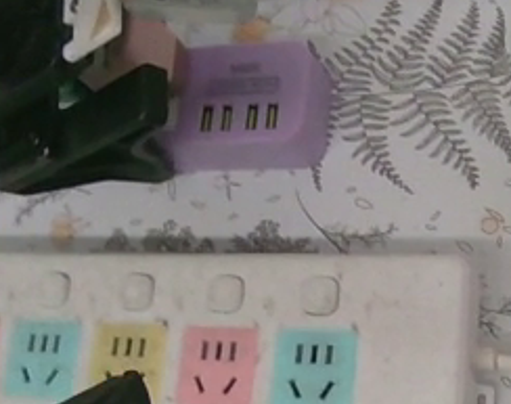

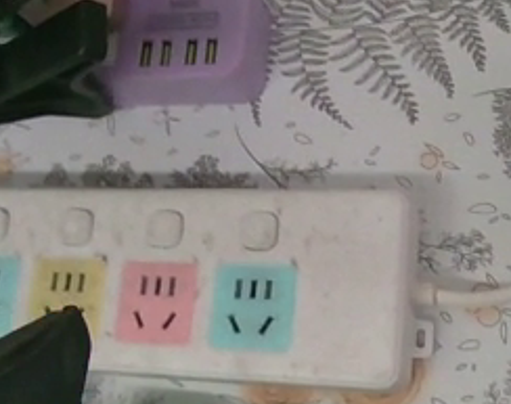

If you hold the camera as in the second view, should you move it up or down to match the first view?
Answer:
up
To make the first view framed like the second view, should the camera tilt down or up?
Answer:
down
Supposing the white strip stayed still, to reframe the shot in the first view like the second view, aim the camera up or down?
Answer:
down
